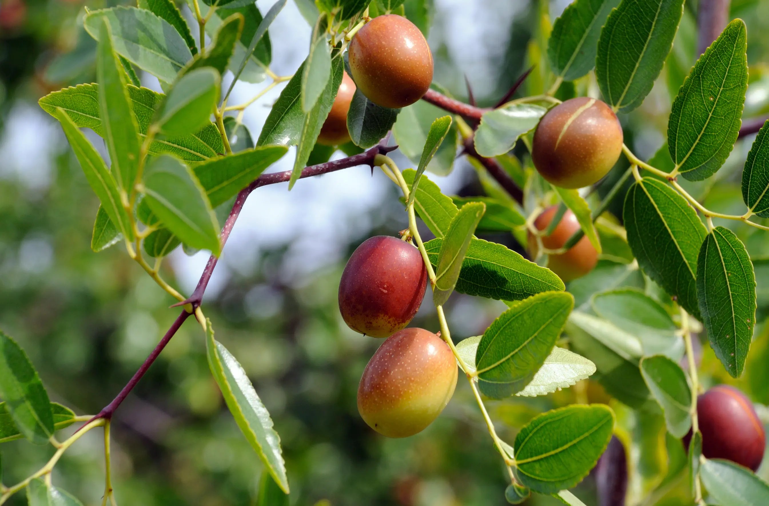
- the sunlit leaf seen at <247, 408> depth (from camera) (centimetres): 22
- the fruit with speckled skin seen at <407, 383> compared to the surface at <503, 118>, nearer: fruit with speckled skin seen at <407, 383>
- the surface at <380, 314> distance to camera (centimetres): 25
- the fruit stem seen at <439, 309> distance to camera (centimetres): 24
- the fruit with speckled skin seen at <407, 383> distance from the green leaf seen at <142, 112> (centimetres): 10
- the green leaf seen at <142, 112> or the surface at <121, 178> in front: surface at <121, 178>
